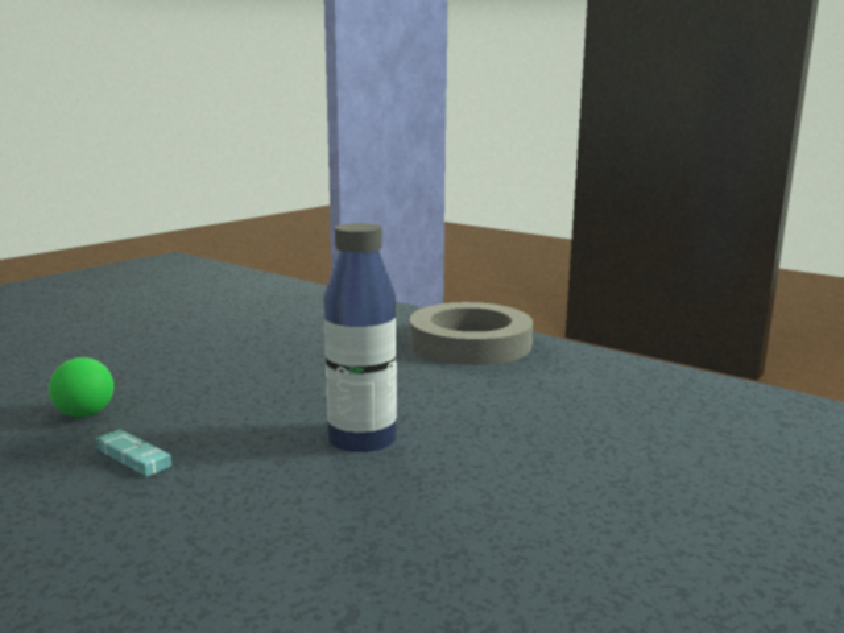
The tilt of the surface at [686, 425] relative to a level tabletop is 0 deg.
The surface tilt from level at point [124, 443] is 2 deg.
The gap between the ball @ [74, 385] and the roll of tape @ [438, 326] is 257 mm.
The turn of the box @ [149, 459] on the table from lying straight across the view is 39 deg.
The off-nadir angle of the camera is 73 deg.
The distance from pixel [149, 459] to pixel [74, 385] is 102 mm.
